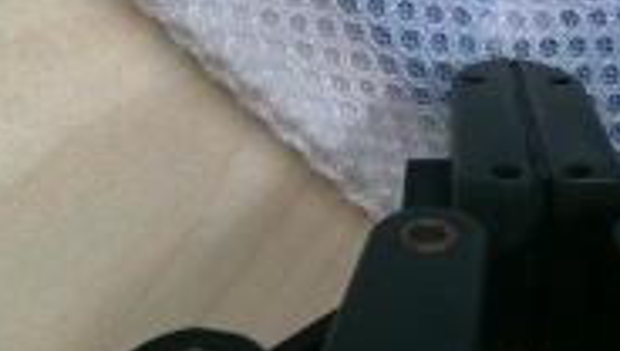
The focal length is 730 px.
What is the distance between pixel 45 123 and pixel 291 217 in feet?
0.116

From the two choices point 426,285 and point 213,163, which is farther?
point 213,163

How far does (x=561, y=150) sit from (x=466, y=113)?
13 mm

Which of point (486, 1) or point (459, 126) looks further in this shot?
point (486, 1)

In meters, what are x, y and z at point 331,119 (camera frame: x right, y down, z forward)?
(0.003, -0.008, 0.105)

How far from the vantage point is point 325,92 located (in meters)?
0.105

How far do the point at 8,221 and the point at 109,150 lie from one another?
0.015 m

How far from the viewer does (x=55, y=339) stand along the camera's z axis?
0.338 ft

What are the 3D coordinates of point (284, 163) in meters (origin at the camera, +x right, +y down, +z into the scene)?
(-0.003, -0.002, 0.109)

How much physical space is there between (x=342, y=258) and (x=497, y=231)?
0.137 feet

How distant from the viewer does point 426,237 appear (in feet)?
0.217

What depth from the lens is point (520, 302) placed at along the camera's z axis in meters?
0.070

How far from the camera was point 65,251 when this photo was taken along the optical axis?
105mm

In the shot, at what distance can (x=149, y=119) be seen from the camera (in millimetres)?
109

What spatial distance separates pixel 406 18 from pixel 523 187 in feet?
0.154

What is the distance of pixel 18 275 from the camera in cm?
10.4

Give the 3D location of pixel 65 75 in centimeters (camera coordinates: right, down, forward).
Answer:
(-3.3, -1.4, 10.9)

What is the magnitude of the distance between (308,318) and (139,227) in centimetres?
2.6

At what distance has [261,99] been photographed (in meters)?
0.106

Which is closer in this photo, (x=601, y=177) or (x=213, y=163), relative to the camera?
(x=601, y=177)

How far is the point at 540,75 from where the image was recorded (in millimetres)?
88
